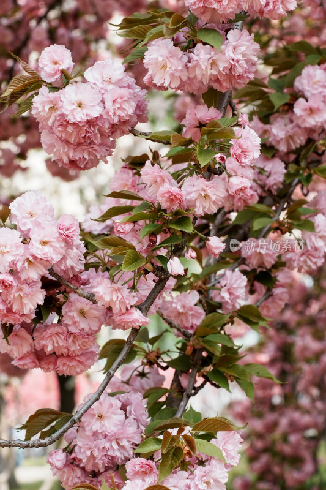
Question: Hey, how wide's the pink flower at 165,64?
A. 3.0 cm B. 5.2 cm
Answer: B.

Question: I'm wondering whether the dense blossom bunch at 85,109 is less wide than 7 cm.
A. Yes B. No
Answer: B.

Question: what's the real distance the dense blossom bunch at 85,109 to the pink flower at 165,64
A. 26.5 cm B. 10.2 cm C. 16.5 cm D. 42.7 cm
Answer: B.

Question: Can you tell me whether the thin twig at 190,383 or the green leaf at 214,425 is closer to the camera?
A. the thin twig B. the green leaf
Answer: B.

Question: For a 2 cm opening, is the thin twig at 190,383 narrow enough?
A. No B. Yes
Answer: B.

Question: Report the depth value at the dense blossom bunch at 85,109.
A. 93.0 cm B. 47.3 cm C. 182.6 cm D. 358.7 cm
Answer: A.

